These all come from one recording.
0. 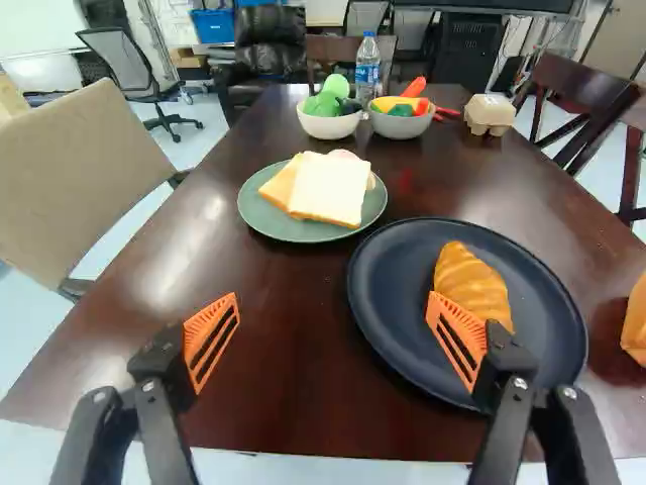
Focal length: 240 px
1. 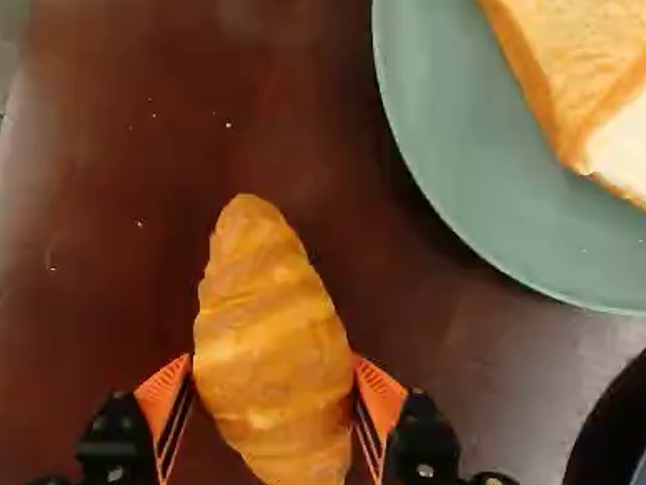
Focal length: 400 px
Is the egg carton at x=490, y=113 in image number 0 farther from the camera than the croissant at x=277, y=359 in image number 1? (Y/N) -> Y.
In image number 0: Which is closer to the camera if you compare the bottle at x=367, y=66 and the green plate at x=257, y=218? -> The green plate.
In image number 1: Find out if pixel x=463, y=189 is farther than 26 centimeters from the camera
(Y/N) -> N.
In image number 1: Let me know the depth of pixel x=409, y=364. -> 19.6 centimeters.
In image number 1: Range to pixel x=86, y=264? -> 18.0 centimeters.
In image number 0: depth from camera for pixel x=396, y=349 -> 23.6 centimeters.
